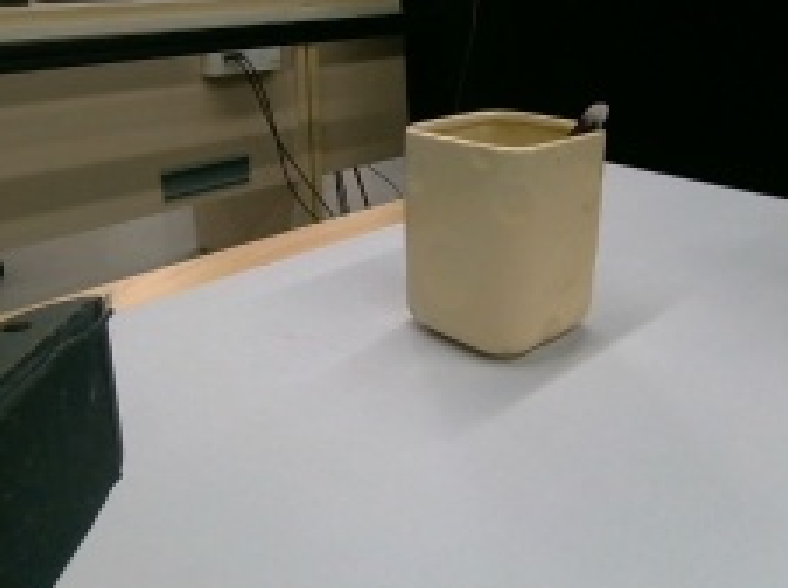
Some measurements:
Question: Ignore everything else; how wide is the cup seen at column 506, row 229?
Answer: Around 0.096 meters, I'd say.

